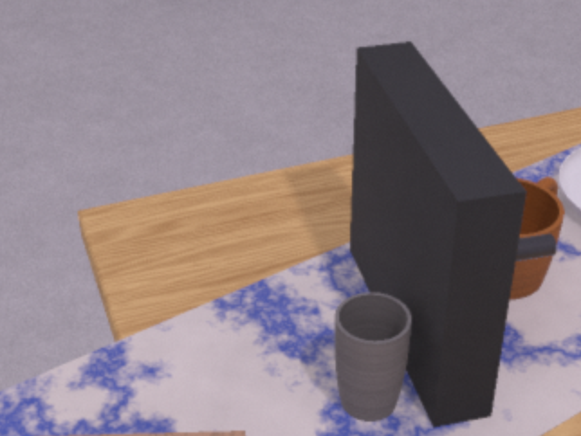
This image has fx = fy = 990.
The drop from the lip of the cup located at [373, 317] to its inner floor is 2.7 inches.
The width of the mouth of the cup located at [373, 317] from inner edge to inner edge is 1.6 inches.
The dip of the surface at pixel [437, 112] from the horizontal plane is 0°.
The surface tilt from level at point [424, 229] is 90°.
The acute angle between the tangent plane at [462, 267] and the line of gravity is 0°.
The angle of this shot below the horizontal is 36°.
